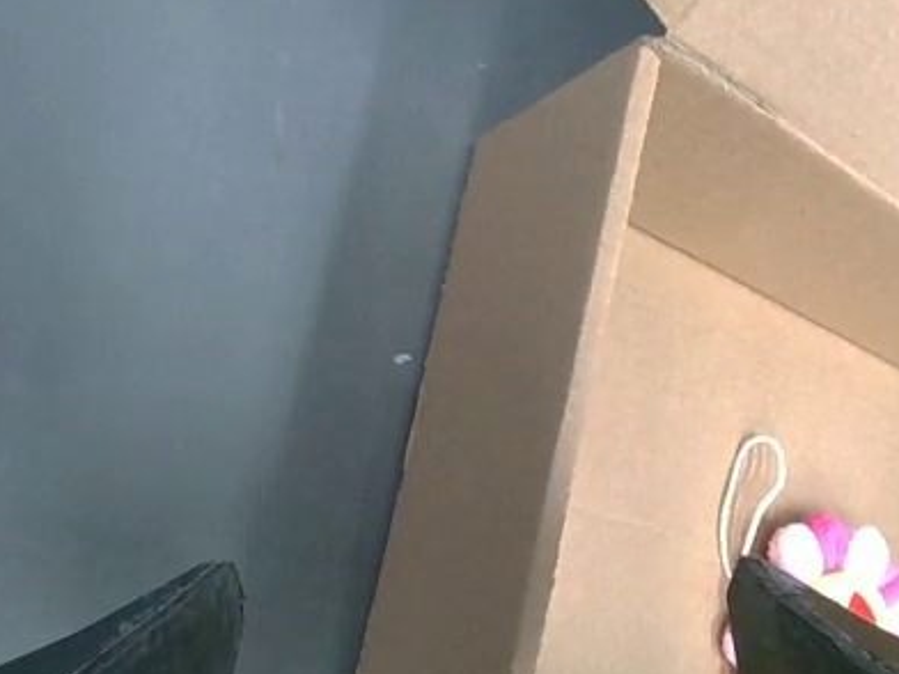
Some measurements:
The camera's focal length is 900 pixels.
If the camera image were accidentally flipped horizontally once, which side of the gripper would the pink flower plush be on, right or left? Left.
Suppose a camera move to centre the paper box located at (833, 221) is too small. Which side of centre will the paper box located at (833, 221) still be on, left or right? Right.
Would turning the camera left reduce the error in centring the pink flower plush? No.
